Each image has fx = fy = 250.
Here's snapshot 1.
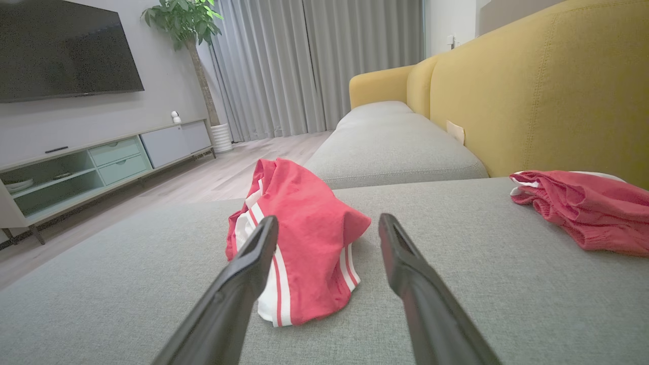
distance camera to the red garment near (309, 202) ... 0.278 m.
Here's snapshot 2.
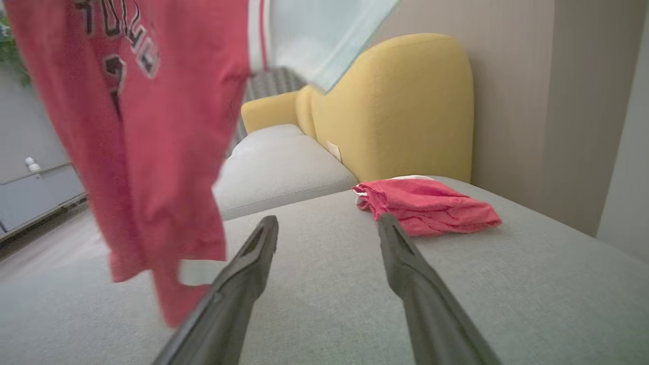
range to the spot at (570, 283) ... 0.230 m.
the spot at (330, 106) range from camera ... 1.025 m.
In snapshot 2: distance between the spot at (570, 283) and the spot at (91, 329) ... 0.514 m.
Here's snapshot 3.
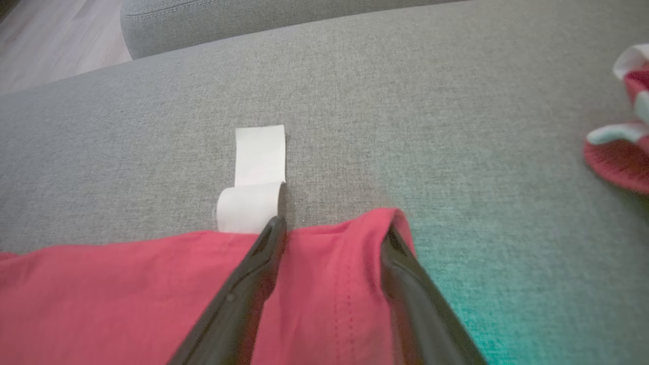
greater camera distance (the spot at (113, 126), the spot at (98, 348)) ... The spot at (113, 126).
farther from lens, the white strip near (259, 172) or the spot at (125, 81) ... The spot at (125, 81).
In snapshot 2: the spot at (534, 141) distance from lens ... 0.544 m.
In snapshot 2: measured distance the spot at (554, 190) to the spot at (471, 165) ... 0.212 m.
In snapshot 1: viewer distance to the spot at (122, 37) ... 2.272 m.
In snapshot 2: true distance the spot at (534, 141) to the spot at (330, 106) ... 0.706 m.
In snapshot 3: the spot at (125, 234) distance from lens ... 0.121 m.
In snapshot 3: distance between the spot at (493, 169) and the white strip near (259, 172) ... 0.107 m.
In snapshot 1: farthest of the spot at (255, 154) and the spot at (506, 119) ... The spot at (255, 154).
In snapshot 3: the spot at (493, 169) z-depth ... 0.106 m.
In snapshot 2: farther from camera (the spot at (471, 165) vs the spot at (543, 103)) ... The spot at (471, 165).
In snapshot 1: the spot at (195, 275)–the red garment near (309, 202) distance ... 0.173 m.
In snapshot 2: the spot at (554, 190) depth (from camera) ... 0.582 m.
